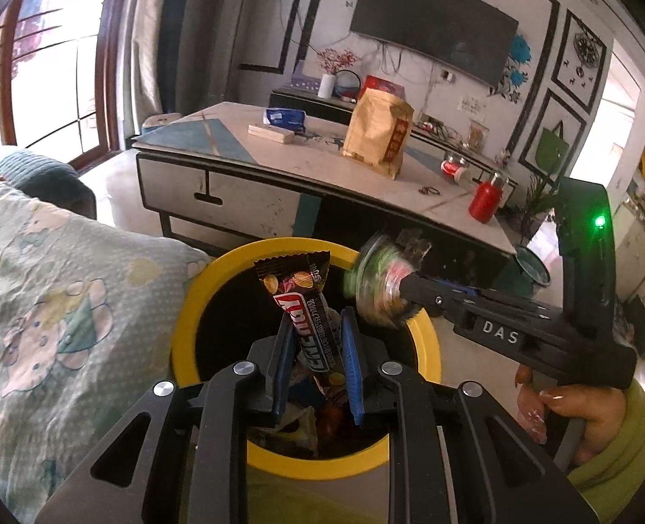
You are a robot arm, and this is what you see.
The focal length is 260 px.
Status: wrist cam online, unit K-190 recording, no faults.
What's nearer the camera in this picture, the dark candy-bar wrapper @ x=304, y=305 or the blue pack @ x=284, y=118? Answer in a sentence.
Of the dark candy-bar wrapper @ x=304, y=305 and the blue pack @ x=284, y=118, the shallower in depth is the dark candy-bar wrapper.
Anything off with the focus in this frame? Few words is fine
Motion blur on the right gripper's item
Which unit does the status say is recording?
Unit K-190
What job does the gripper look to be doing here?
It appears to be dropping trash, including a snack wrapper, into a bin.
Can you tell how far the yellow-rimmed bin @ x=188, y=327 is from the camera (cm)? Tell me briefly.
The yellow-rimmed bin @ x=188, y=327 sits 21.6 centimetres from the camera.
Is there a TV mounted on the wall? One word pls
Yes
